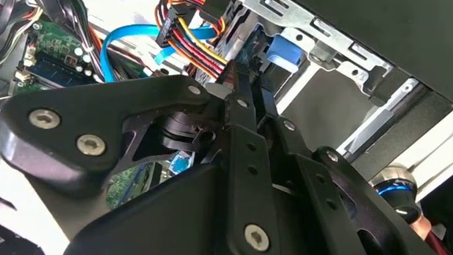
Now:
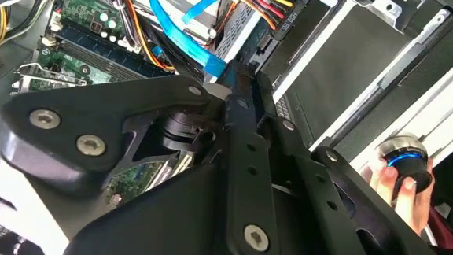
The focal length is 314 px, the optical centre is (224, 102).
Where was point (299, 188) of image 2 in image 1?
on the gripper
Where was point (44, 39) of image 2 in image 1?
[18, 73]
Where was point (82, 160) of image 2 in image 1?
on the gripper
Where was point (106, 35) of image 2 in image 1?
[81, 69]
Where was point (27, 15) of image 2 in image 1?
[2, 47]
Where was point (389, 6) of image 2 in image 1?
[355, 71]
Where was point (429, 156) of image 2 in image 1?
[420, 186]
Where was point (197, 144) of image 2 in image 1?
on the gripper
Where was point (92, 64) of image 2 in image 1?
hidden
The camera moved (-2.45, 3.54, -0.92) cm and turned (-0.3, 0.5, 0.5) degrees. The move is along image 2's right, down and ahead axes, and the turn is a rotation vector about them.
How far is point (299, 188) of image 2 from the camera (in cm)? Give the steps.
In image 1: it moves with the camera, so can't triangulate
Estimated depth ≈ 9.1 cm
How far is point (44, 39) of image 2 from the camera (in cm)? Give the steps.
In image 1: (18, 73)
Lens distortion: small
Without the rotation = (18, 73) rotated by (0.3, -0.5, -0.5) degrees = (14, 73)
Disparity in y = 73 - 39 = 34 px
Pixels from centre = 73 - 102 = -29 px
Depth = (focal length * move down - pixels from centre * move ahead) / disparity = (314 * 3.54 - (-29) * (-0.92)) / 34 = (1111.56 - 26.68) / 34 = 1084.88 / 34 = 31.9 cm
